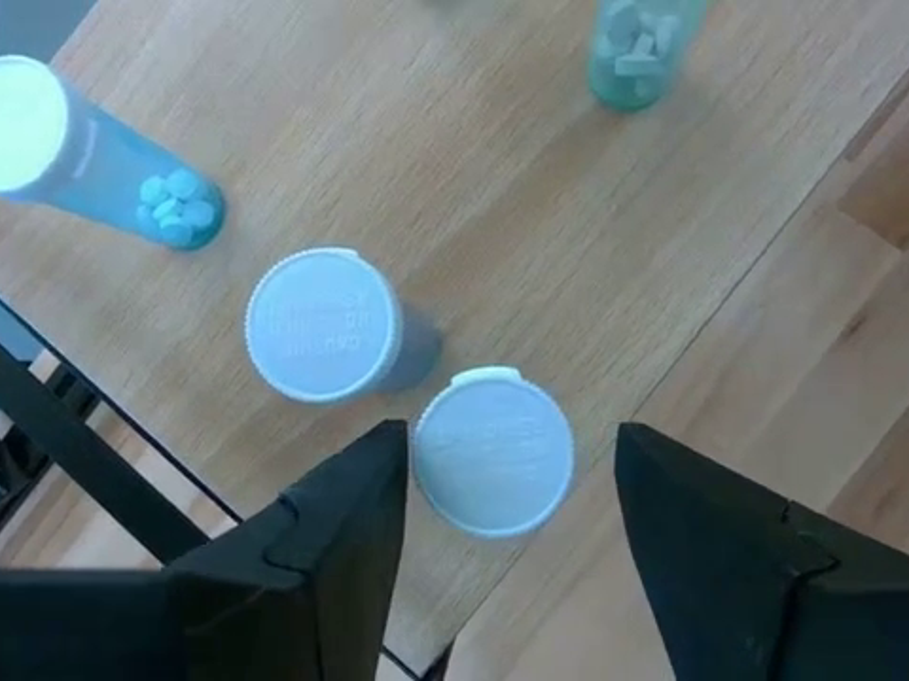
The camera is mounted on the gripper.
<question>If a person described the translucent green bottle seen at (646, 29) as being to the left of the white bottle cap seen at (12, 144) here, did they make an error?</question>
<answer>yes</answer>
<question>Which side of the image has the translucent green bottle seen at (646, 29) in it, right or left?</question>
<answer>right</answer>
